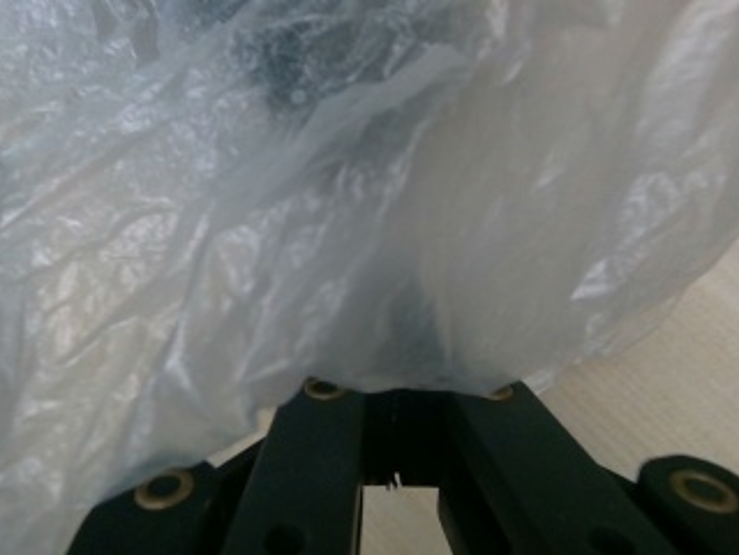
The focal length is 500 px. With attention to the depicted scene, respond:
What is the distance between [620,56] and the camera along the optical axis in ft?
0.396

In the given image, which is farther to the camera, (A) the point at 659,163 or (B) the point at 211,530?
(A) the point at 659,163

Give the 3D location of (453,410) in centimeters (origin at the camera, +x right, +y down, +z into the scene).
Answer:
(1.2, 1.9, 7.2)

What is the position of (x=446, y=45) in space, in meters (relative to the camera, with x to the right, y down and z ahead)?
(0.020, -0.060, 0.130)

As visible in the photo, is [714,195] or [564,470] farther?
[714,195]

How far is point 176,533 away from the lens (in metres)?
0.050

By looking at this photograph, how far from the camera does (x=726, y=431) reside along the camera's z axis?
128mm

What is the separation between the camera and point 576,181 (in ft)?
0.366

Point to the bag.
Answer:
(308, 209)

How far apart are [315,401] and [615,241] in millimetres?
77

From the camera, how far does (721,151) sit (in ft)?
0.392

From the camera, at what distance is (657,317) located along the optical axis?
4.76 inches

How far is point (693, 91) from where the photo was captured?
0.393 ft

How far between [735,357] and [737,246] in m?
0.028

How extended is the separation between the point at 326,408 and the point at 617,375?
9.3cm

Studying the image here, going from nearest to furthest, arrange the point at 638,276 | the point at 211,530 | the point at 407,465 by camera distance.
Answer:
the point at 211,530, the point at 407,465, the point at 638,276

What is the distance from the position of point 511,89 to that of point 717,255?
61 millimetres

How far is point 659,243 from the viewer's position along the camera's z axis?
4.49 inches
